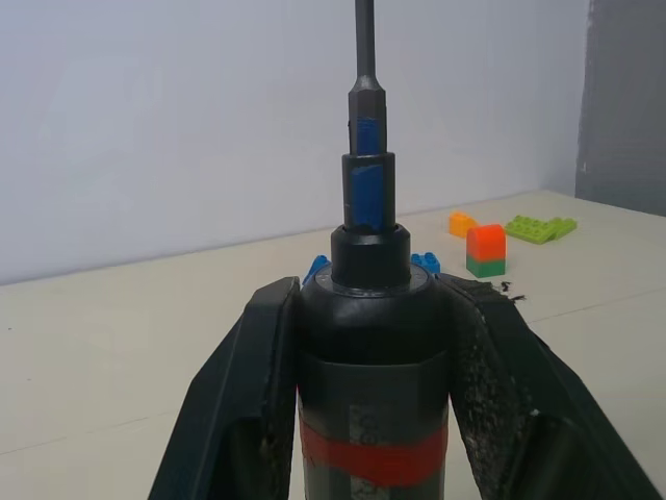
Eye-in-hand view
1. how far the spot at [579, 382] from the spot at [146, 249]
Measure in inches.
25.3
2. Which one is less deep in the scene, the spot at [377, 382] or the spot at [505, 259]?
spot at [377, 382]
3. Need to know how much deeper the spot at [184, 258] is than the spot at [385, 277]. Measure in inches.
20.1
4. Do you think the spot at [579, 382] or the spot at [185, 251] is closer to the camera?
spot at [579, 382]
